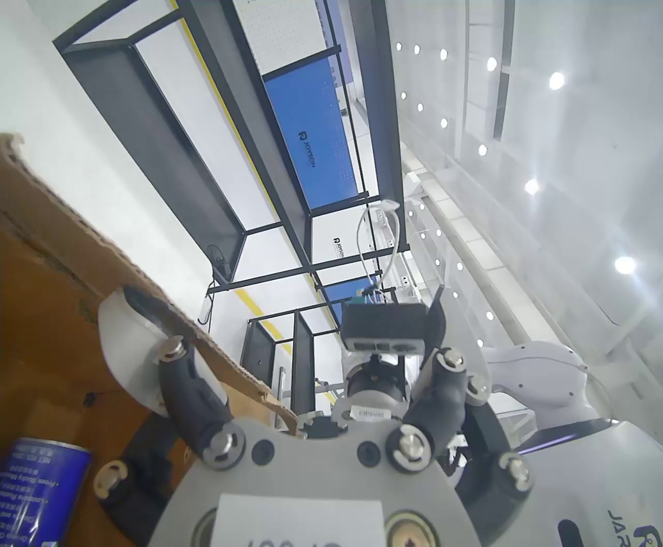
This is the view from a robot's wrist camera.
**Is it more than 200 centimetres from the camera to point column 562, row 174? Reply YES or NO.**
YES

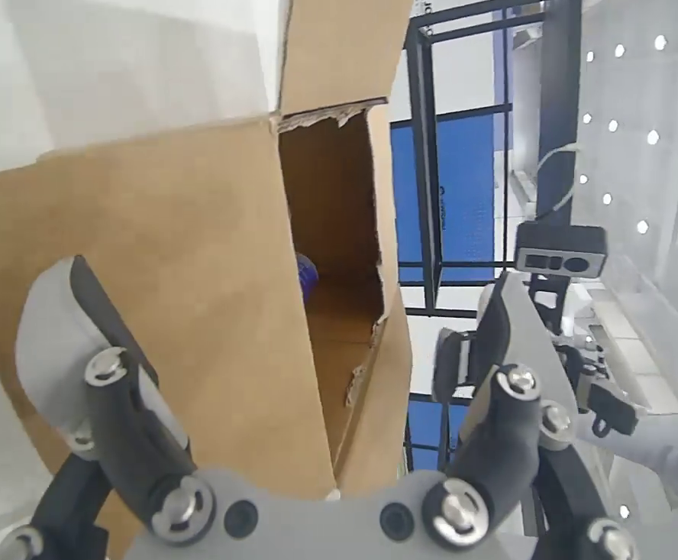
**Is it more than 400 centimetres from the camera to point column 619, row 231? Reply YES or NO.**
YES

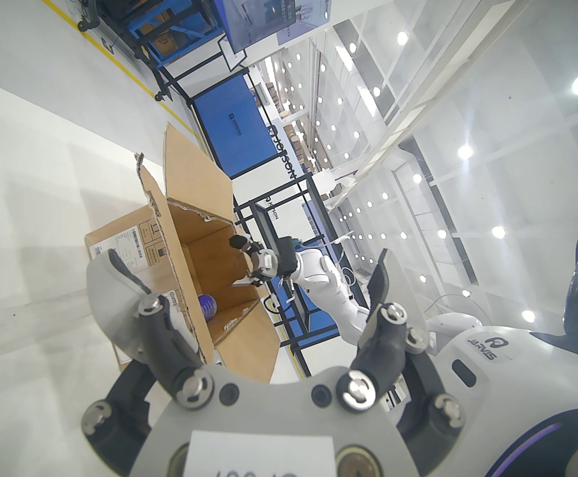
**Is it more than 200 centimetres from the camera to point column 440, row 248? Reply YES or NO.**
YES

